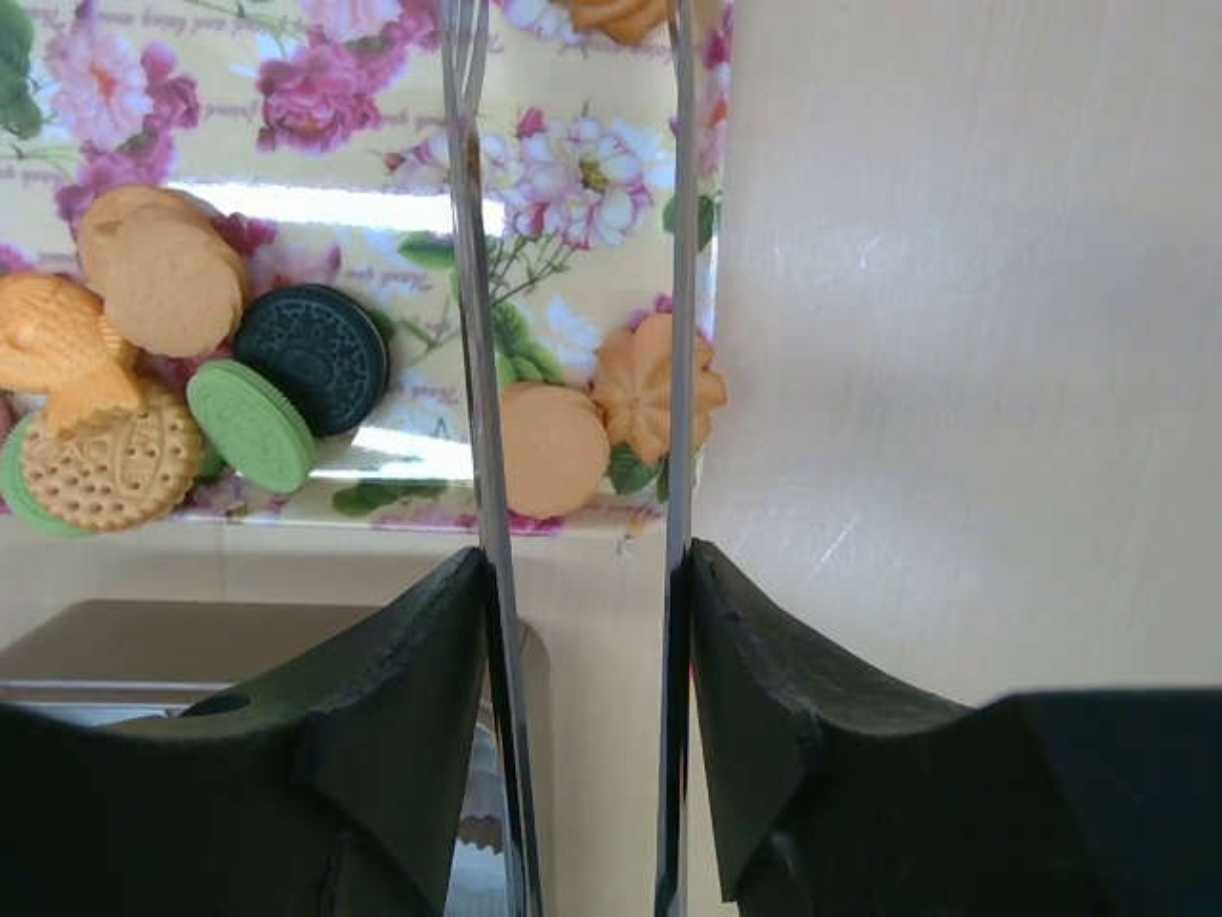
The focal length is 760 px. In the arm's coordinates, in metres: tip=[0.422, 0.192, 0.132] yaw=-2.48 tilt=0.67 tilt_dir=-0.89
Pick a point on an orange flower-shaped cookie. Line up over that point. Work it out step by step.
Orange flower-shaped cookie: pixel (634, 358)
Where the gripper would land: (603, 475)
Error right in the picture ≈ 0.010 m
Error up in the picture ≈ 0.035 m
Picture right, in the arm's axes = (cos(yaw), sin(yaw)) = (cos(-2.48), sin(-2.48)) = (-0.789, -0.614)
Picture up, in the arm's axes = (-sin(yaw), cos(yaw)) = (0.614, -0.789)
Move = error right × picture right + error up × picture up = 0.010 × (-0.789, -0.614) + 0.035 × (0.614, -0.789) = (0.014, -0.034) m
Target = tip + move = (0.422, 0.192) + (0.014, -0.034) = (0.436, 0.158) m
Length of the move = √(0.014² + (-0.034)²) = 0.037 m
Lined up before the move (within 0.02 m)? 0.037 ≥ 0.02, so no
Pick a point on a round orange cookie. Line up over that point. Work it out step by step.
Round orange cookie: pixel (558, 449)
Where the gripper would land: (603, 475)
Error right in the picture ≈ -0.013 m
Error up in the picture ≈ 0.009 m
Picture right, in the arm's axes = (cos(yaw), sin(yaw)) = (cos(-2.48), sin(-2.48)) = (-0.789, -0.614)
Picture up, in the arm's axes = (-sin(yaw), cos(yaw)) = (0.614, -0.789)
Move = error right × picture right + error up × picture up = -0.013 × (-0.789, -0.614) + 0.009 × (0.614, -0.789) = (0.016, 0.001) m
Target = tip + move = (0.422, 0.192) + (0.016, 0.001) = (0.438, 0.193) m
Length of the move = √(0.016² + 0.001²) = 0.016 m
Lined up before the move (within 0.02 m)? 0.016 < 0.02, so yes
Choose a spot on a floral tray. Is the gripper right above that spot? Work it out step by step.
Floral tray: pixel (291, 113)
Where the gripper would land: (603, 475)
Error right in the picture ≈ -0.088 m
Error up in the picture ≈ 0.107 m
Picture right, in the arm's axes = (cos(yaw), sin(yaw)) = (cos(-2.48), sin(-2.48)) = (-0.789, -0.614)
Picture up, in the arm's axes = (-sin(yaw), cos(yaw)) = (0.614, -0.789)
Move = error right × picture right + error up × picture up = -0.088 × (-0.789, -0.614) + 0.107 × (0.614, -0.789) = (0.135, -0.030) m
Target = tip + move = (0.422, 0.192) + (0.135, -0.030) = (0.557, 0.162) m
Length of the move = √(0.135² + (-0.030)²) = 0.138 m
Lined up (within 0.02 m)? 0.138 ≥ 0.02, so no
